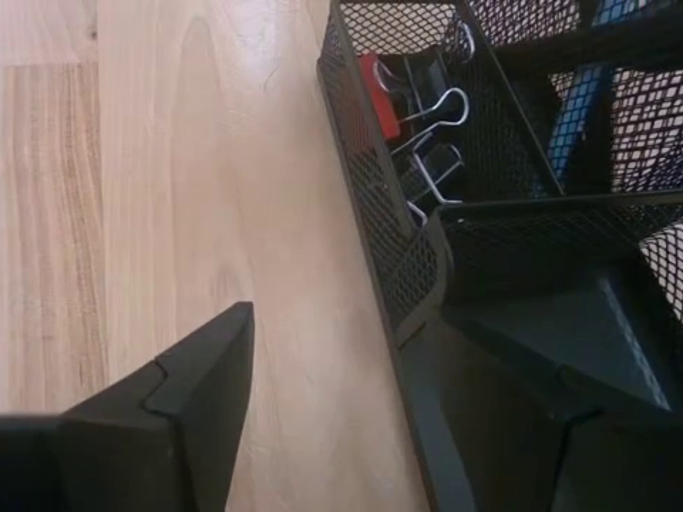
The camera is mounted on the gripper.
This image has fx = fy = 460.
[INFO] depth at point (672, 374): 16.5 cm
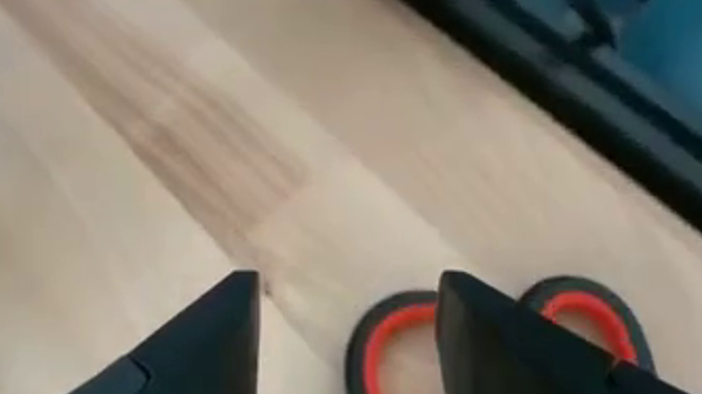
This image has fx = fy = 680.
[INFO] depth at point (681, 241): 19.1 cm
